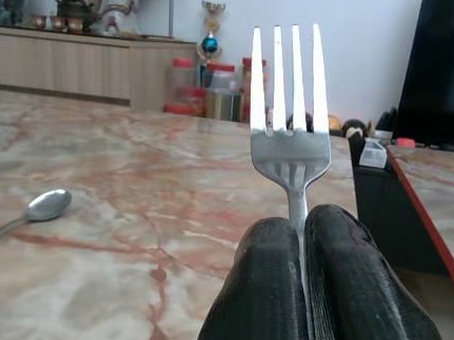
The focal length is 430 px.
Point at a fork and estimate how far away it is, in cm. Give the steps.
Pixel: (292, 159)
Edges: (253, 161), (330, 158)
Size in pixels = √((330 − 253)² + (161 − 158)²) = 77 px
Actual size ≈ 2.3 cm
Distance = focal length × actual size / size in pixels = 430 × 2.3 / 77 = 12.8 cm
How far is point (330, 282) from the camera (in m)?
0.070
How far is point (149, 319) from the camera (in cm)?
33.5
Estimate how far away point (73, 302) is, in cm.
34.5
